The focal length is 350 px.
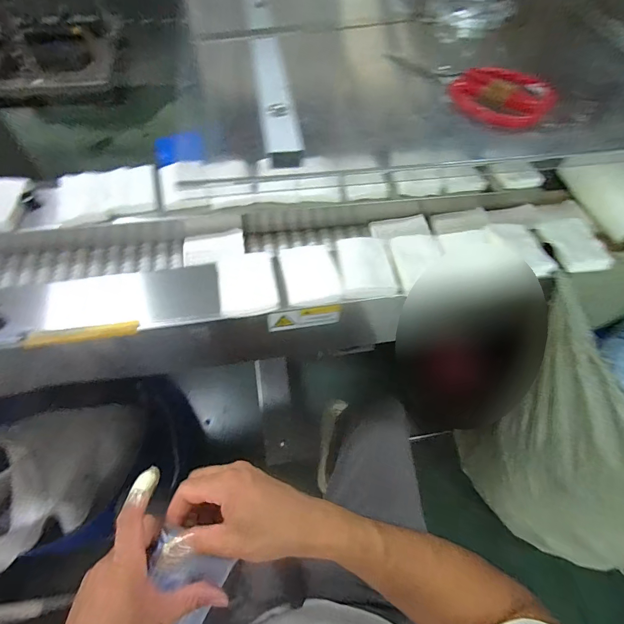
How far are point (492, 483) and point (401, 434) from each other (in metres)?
0.490

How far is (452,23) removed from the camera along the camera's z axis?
48.5 centimetres

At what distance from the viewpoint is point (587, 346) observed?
0.571m

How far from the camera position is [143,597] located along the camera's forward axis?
299 mm

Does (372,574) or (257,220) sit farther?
(257,220)

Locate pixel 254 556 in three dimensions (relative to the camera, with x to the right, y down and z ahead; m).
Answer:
(-0.051, 0.219, 0.318)

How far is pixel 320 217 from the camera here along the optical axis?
0.693 m

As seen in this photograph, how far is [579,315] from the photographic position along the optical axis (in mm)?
562

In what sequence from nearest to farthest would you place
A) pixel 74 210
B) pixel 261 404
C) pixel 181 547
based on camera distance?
1. pixel 181 547
2. pixel 74 210
3. pixel 261 404

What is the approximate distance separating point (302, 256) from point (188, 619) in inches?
17.26

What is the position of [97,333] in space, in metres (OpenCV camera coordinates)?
(-0.280, 0.028, 0.462)

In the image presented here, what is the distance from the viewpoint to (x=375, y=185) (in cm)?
61.7

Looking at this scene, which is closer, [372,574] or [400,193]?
[372,574]

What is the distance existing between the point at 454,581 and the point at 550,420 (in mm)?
468

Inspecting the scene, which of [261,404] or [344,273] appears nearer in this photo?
[344,273]

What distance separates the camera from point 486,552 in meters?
1.108

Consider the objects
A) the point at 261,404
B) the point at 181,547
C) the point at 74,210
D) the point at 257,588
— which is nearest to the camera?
the point at 181,547

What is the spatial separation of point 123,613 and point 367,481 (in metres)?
0.420

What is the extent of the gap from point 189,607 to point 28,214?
0.609 m

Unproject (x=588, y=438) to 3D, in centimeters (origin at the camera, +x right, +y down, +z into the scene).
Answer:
(49.4, 22.5, 63.3)

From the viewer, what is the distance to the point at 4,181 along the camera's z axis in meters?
0.575

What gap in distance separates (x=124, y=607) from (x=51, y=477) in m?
0.465

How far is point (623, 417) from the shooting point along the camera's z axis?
1.860 feet
